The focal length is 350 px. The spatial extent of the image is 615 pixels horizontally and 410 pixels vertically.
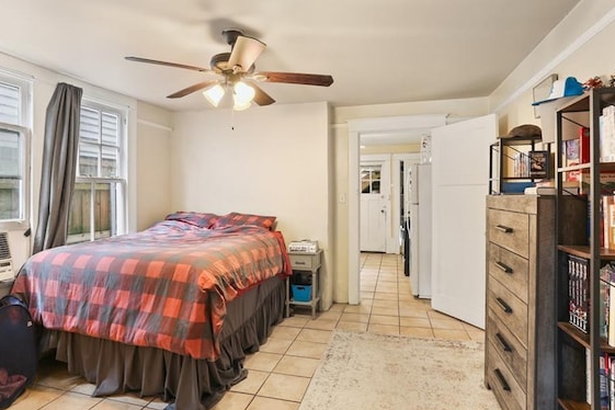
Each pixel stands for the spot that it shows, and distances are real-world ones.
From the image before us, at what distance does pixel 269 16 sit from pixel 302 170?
2083mm

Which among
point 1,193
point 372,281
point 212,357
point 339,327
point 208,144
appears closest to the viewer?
point 212,357

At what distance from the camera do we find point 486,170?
3368 millimetres

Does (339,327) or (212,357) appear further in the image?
(339,327)

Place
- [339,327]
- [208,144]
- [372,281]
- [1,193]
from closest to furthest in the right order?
[1,193]
[339,327]
[208,144]
[372,281]

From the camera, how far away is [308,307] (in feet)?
12.9

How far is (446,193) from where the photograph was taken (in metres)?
3.76

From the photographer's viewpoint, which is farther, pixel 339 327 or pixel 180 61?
pixel 339 327

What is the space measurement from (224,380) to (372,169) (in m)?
5.97

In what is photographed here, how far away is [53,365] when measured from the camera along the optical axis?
261cm

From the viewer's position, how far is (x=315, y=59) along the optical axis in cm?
270

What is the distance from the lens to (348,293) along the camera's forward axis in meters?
4.15

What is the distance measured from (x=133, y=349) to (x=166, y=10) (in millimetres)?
2076

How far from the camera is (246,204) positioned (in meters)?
4.18

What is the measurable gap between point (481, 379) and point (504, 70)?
2.44 metres

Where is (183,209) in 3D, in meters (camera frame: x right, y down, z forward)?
(-1.56, 0.06, 4.40)

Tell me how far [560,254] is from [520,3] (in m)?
1.38

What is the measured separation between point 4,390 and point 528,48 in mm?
4129

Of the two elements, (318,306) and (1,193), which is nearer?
(1,193)

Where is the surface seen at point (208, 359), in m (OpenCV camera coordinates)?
(-0.59, 0.92, 2.11)

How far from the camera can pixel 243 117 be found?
416 centimetres

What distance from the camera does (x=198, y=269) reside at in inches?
84.5

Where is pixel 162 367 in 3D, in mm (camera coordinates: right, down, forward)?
(-918, 1030, 2226)
